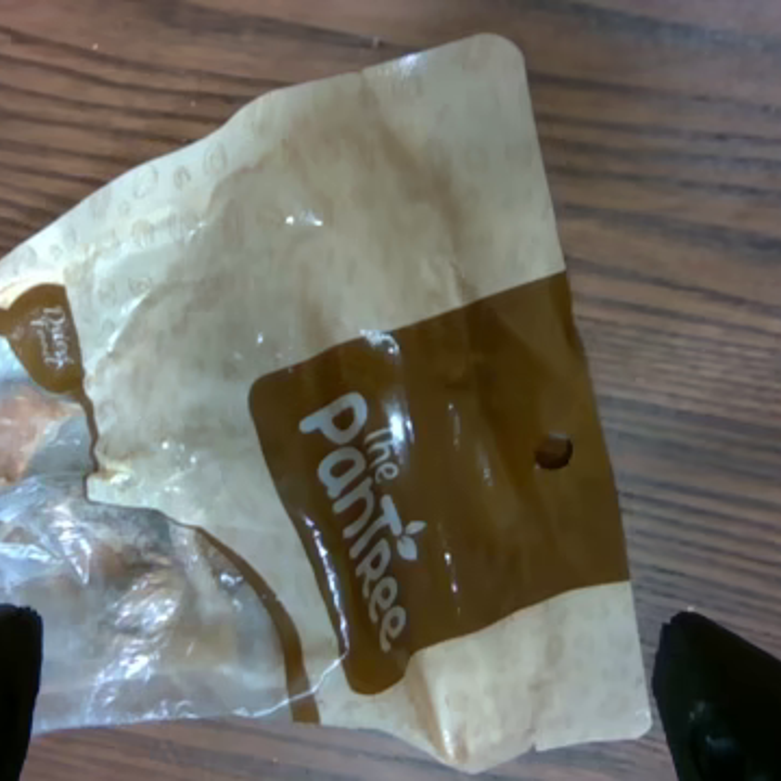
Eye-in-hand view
### To center the crinkly beige snack bag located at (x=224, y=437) on the gripper's axis, what sideways and vertical motion is required, in inches? A rough figure will do. Answer in JSON. Positive means right and down.
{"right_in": -1, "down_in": 0}

